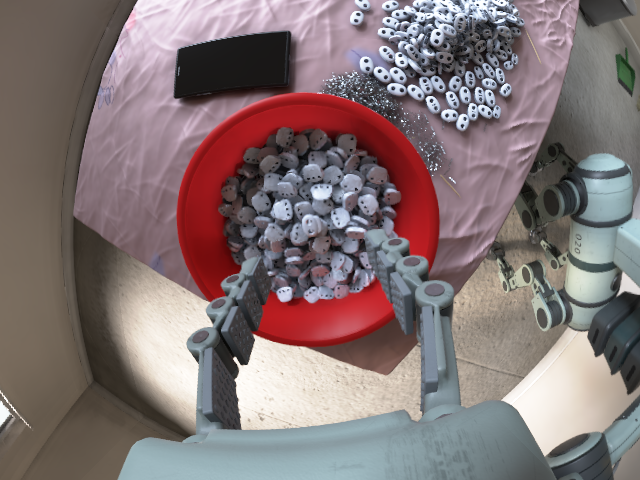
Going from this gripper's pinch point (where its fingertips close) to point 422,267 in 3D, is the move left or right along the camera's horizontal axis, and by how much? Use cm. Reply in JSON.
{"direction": "right", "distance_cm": 4.5}

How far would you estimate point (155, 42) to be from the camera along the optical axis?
0.228 metres

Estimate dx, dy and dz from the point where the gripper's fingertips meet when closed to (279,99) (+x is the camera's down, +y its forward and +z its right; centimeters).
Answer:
(-13.3, 3.9, -3.1)

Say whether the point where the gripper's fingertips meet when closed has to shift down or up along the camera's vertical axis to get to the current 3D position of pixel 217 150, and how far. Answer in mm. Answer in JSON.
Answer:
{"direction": "up", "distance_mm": 100}

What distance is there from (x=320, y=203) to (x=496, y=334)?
59.78 inches

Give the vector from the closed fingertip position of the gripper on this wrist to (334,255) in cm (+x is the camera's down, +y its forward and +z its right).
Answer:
(-0.2, 12.8, 1.8)

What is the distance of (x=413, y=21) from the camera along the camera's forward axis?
0.690ft

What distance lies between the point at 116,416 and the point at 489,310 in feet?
10.744

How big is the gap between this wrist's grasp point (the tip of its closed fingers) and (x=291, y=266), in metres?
0.142

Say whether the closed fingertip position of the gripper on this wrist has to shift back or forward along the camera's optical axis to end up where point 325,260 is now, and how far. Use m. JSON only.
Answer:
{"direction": "forward", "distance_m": 0.126}

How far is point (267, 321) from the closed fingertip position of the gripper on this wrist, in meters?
0.158

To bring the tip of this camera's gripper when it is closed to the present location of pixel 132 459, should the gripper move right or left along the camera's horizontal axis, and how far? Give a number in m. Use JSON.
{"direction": "left", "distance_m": 0.037}

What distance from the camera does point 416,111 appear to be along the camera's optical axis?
25.4cm

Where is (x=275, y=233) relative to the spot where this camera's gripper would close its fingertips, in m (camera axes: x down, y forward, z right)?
(-0.025, 0.110, -0.043)

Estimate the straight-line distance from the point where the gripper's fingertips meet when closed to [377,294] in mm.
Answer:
148

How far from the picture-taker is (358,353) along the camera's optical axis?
14.55 inches

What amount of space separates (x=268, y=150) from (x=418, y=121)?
6.68 inches

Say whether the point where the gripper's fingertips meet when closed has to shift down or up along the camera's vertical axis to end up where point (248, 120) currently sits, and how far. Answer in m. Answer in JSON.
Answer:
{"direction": "up", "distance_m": 0.120}

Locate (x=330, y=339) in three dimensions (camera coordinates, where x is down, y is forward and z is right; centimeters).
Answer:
(10.7, 26.4, 1.1)

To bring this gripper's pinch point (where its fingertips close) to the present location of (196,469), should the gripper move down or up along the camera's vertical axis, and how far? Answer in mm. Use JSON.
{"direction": "down", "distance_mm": 23}
